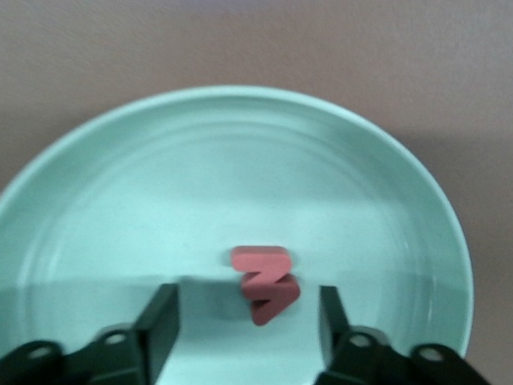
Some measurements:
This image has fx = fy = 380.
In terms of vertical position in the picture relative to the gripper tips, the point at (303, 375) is further down.
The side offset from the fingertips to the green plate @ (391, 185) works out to 2 inches right.
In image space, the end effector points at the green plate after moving up.
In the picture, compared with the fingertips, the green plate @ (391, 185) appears higher.
